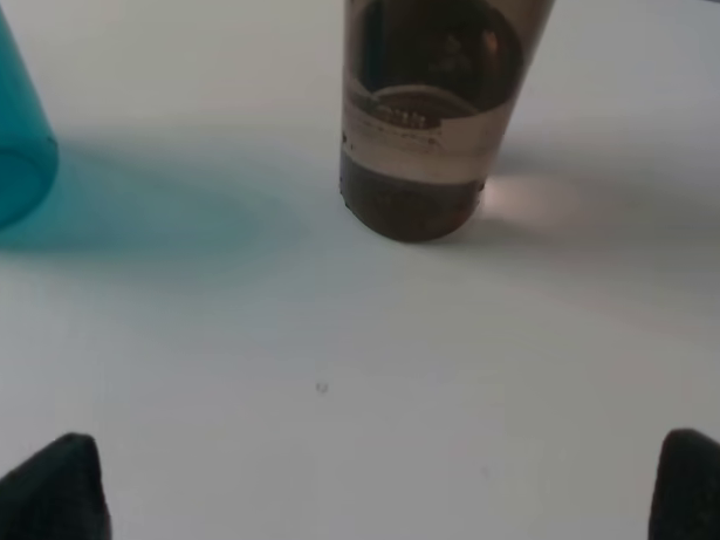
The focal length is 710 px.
**Say the depth of pixel (52, 306).**
Around 11.1 inches

**depth from camera for pixel (434, 520)**
Around 9.9 inches

**I'm wondering how far pixel (665, 332) is from pixel (342, 336).**
Around 5.3 inches

**Find the distance between pixel (696, 473) and the camera.**
Around 4.4 inches

**Of the two, pixel (665, 332) and pixel (256, 499), which one is farther back?**
Pixel (665, 332)

